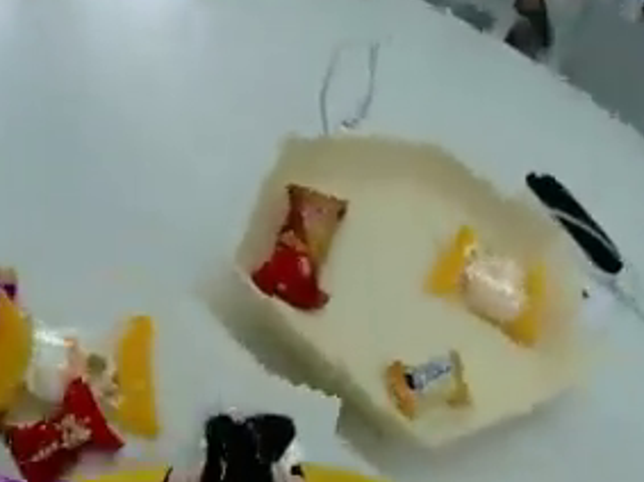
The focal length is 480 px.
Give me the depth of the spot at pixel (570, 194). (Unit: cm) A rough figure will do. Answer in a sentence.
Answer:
That's 39 cm.
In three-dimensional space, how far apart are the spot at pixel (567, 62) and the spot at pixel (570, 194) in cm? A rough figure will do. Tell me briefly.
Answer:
Just about 149 cm.
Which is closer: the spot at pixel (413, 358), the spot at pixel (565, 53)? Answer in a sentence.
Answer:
The spot at pixel (413, 358) is closer to the camera.
